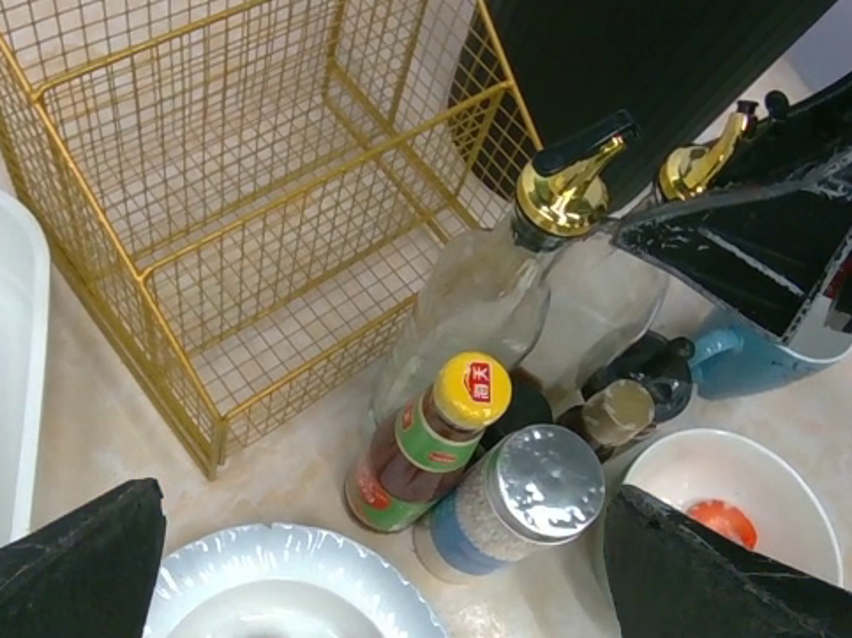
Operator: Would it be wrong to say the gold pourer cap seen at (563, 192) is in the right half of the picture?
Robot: no
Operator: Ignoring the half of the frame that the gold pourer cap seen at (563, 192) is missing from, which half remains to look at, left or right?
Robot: right
